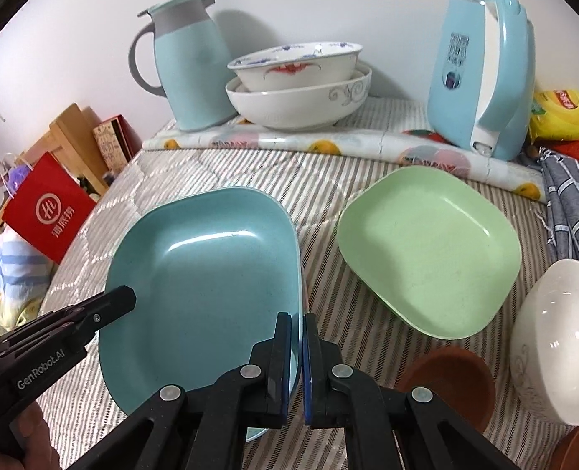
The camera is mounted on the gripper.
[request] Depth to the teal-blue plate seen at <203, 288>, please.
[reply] Somewhere near 17.0 centimeters.
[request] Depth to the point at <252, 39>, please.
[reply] Somewhere near 34.7 centimeters.
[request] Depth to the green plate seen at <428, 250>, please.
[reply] Somewhere near 19.7 centimeters.
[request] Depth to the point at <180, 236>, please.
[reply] Somewhere near 19.7 centimeters.
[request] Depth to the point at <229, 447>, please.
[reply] Somewhere near 4.1 centimeters.
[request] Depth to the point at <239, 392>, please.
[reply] Somewhere near 6.1 centimeters.
